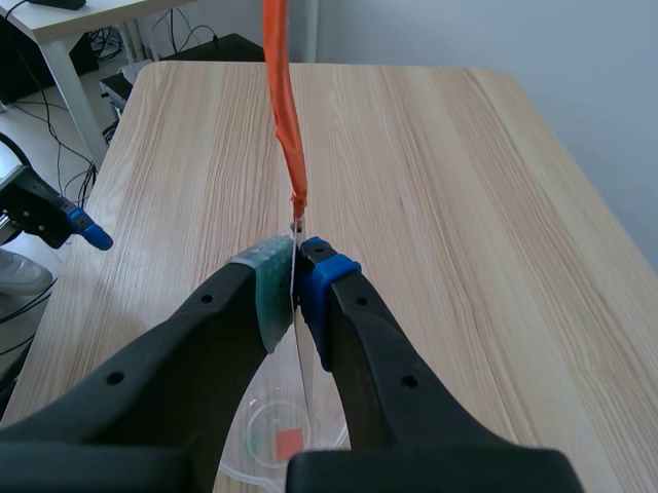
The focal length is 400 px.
### Quick check: how far is the spot at (4, 202) from the spot at (516, 178) in meters? Roughly is fine.
~0.53 m

### Pick the nearer of the spot at (4, 202) and the spot at (244, 287).
The spot at (244, 287)

### Between the spot at (21, 329) and the spot at (192, 338), what's closest to the camera?
The spot at (192, 338)

### Which is farther away in this picture, the spot at (516, 178) or the spot at (586, 71)?
The spot at (586, 71)

### the depth at the spot at (454, 277) in meters? Roughly is fine.
~0.41 m

### What's the as-the-crow-flies distance from the spot at (21, 329) to the spot at (192, 338) in meters? Roughly is fine.
~1.46 m

### How far is the spot at (244, 287) to the spot at (586, 71) in meters? Roughly is fine.
~0.94 m

